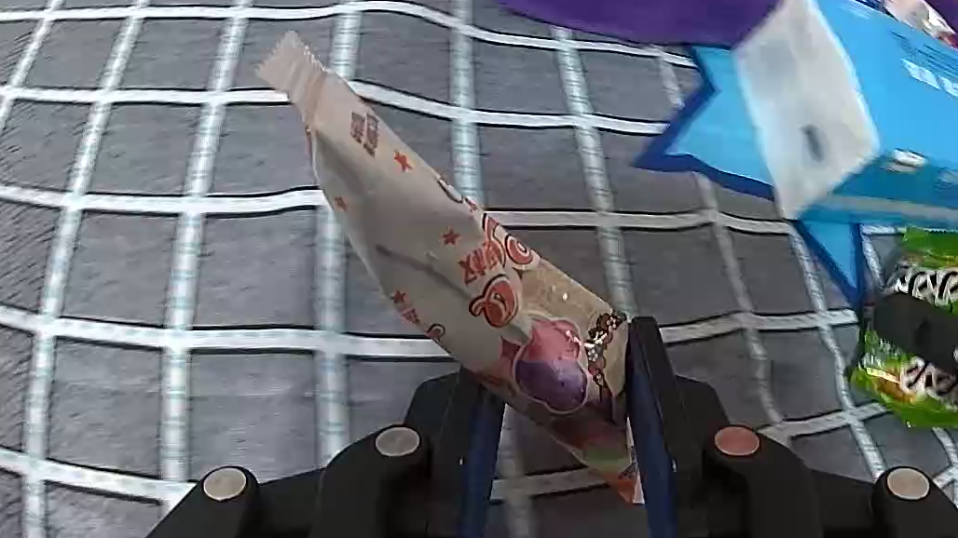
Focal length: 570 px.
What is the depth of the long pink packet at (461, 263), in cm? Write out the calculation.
Real span ≈ 2.3 cm
Edge pixels: (410, 323), (497, 222)
Apparent span = √((497 − 410)² + (323 − 222)²) = 133 px
Distance = focal length × real span / apparent span = 570 × 2.3 / 133 = 9.9 cm
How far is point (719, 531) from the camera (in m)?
0.062
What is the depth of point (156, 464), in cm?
9.9
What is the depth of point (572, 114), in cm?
20.2
